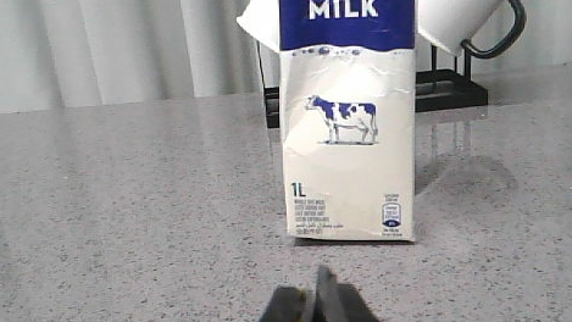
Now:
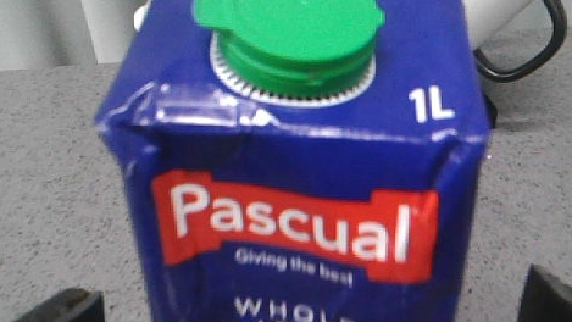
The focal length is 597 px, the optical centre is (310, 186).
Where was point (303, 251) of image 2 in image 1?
out of view
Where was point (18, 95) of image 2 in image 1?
[141, 110]
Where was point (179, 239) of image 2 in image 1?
out of view
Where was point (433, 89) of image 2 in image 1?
out of view
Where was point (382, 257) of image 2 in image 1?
out of view
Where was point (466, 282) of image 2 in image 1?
[460, 156]
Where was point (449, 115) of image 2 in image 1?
out of view
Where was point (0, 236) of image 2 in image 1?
[139, 156]
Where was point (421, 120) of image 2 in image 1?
out of view
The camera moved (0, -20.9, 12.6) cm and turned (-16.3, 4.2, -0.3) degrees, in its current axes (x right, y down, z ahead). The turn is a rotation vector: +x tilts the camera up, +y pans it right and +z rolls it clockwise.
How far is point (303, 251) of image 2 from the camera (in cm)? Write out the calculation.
Same point in image 1: out of view, so can't triangulate
Depth ≈ 12.2 cm
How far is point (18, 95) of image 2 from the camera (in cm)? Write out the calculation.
Same point in image 1: (141, 110)
Lens distortion: small
Without the rotation = (141, 110) rotated by (16.3, -4.2, 0.3) degrees = (77, -80)
Disparity in y = -80 - 95 = -175 px
Pixels from centre = -80 - 186 = -266 px
Depth = (focal length * move down - pixels from centre * move ahead) / disparity = (597 * (-20.9) - (-266) * 12.6) / (-175) = (-12477.3 - (-3351.6)) / (-175) = -9125.7 / (-175) = 52.1 cm
